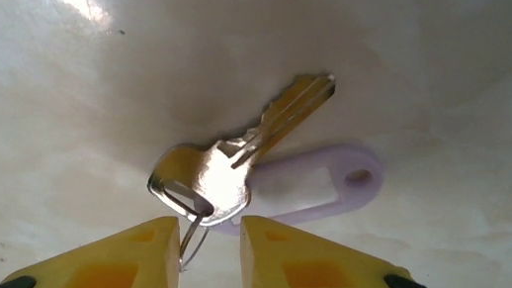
Q1. Based on the image, should the gripper go right or left to steer clear of the pale lilac tag @ (321, 187)?
A1. left

Q2. Which horizontal direction in the frame leads the brass-and-silver key @ (222, 167) to the pale lilac tag @ (321, 187)?
A2. right

Q3. If we drive the gripper forward 2 cm, do the fingertips go past the point where they'd be even with the pale lilac tag @ (321, 187)? (yes/no)
A3. yes

Q4. Up or down: which image direction moves the gripper away from the brass-and-silver key @ (222, 167)?
A4. down

